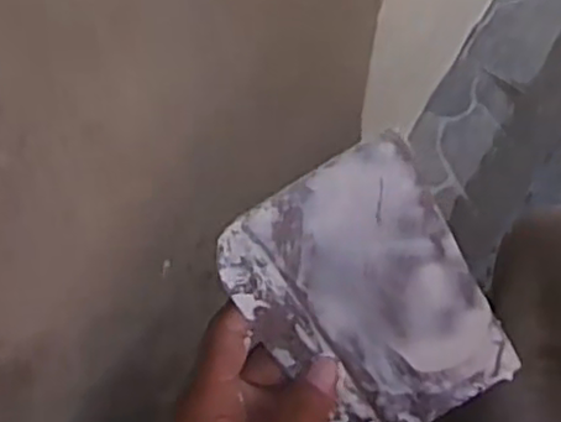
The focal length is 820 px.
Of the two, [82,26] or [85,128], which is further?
[85,128]

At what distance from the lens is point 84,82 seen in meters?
0.263

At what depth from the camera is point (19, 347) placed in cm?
32.2

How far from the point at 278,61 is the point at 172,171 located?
3.37 inches

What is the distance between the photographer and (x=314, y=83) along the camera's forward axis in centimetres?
46.5

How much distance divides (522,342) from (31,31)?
0.414m

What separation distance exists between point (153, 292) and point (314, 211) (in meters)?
0.122

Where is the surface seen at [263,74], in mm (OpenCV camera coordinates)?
(-8, -66, 400)

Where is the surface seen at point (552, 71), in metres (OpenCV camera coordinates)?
(0.289, -0.149, 0.848)

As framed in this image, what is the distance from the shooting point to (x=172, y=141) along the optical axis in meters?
0.348

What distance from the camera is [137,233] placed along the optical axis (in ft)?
1.202

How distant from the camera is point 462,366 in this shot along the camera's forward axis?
382 millimetres

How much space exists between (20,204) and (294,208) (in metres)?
0.110

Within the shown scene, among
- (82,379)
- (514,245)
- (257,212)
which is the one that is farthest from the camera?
(514,245)

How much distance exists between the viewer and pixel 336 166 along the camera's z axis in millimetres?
331

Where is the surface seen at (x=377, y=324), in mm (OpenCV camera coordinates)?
(44, 51, 363)

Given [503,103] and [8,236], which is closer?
[8,236]

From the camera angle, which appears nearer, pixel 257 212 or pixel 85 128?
pixel 85 128

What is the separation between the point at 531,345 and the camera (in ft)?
1.768

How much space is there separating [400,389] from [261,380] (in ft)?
0.217

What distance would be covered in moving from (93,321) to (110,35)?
15.6 cm

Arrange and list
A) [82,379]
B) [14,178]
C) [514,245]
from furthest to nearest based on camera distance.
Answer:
[514,245] → [82,379] → [14,178]

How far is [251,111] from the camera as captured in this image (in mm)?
409
